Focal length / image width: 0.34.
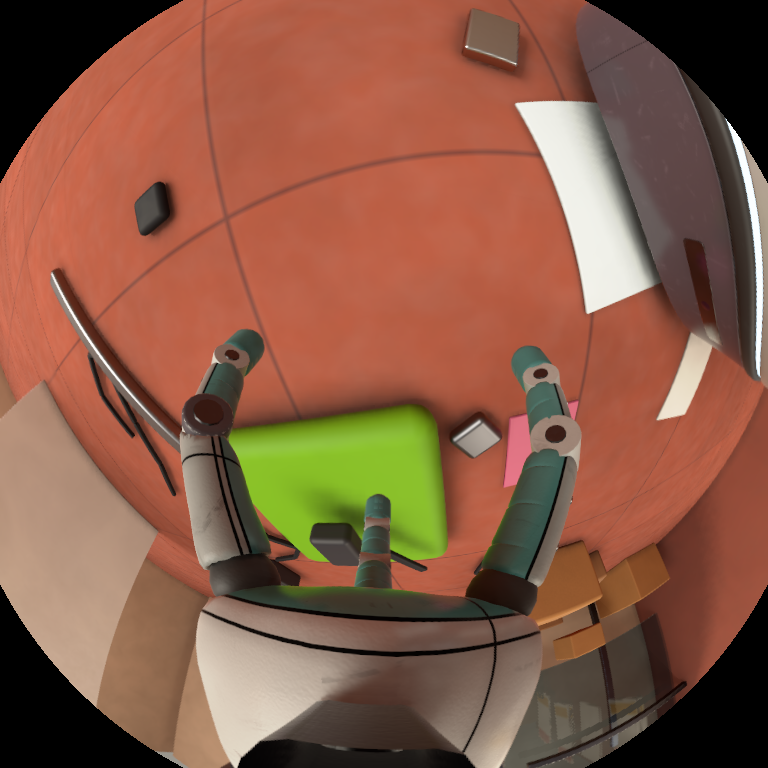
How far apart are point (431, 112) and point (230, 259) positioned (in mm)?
223

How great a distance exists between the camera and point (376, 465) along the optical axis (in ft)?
0.83

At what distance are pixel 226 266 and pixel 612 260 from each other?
385 mm

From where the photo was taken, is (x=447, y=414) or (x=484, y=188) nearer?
(x=484, y=188)

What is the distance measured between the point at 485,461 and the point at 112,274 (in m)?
0.57

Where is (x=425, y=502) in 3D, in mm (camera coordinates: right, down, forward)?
(49, 141, 285)

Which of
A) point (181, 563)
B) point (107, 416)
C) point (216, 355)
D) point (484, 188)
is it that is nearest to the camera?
point (216, 355)

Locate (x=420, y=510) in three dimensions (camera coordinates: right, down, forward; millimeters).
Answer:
(45, 156, 295)

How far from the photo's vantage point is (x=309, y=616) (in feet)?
0.08

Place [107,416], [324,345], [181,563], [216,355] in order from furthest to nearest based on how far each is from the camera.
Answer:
1. [181,563]
2. [107,416]
3. [324,345]
4. [216,355]

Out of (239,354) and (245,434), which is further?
(245,434)

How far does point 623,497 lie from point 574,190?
2.191ft

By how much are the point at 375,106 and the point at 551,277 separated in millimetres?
219

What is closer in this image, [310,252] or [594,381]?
[310,252]

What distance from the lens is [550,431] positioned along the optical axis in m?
0.06

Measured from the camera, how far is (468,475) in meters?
0.33

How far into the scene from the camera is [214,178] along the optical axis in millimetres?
153

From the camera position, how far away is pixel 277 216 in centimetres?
18.0

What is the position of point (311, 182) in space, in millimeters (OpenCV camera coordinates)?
(-60, -167, 165)

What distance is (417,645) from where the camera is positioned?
0.064 ft

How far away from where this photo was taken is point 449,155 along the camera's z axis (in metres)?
0.15

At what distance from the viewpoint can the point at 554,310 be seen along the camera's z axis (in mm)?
212

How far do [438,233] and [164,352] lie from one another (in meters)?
0.34
